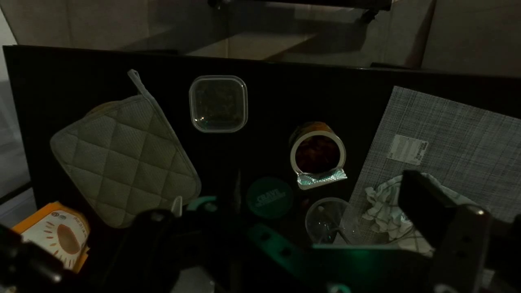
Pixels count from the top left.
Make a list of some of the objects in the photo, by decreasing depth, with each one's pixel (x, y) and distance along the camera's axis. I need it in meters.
clear plastic cup: [331, 220]; 0.556 m
dark green round lid: [267, 197]; 0.553 m
white checkered cloth: [388, 217]; 0.530 m
orange and white box: [62, 231]; 0.523 m
gray woven placemat: [474, 153]; 0.520 m
quilted beige pot holder: [125, 157]; 0.520 m
clear square plastic container: [218, 103]; 0.491 m
open snack can: [317, 157]; 0.479 m

